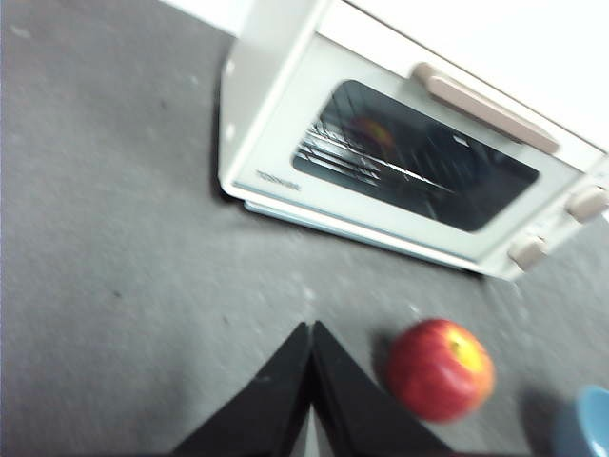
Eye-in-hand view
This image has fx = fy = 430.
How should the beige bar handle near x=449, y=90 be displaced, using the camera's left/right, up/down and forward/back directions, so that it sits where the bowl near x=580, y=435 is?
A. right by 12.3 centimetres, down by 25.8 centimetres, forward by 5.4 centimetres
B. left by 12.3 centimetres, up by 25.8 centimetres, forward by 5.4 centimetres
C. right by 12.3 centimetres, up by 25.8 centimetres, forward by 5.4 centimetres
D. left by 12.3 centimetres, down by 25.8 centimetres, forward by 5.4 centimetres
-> A
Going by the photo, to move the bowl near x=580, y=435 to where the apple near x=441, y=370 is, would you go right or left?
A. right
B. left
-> B
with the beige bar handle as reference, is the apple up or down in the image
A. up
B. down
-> B
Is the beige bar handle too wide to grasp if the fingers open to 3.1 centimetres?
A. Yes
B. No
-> B
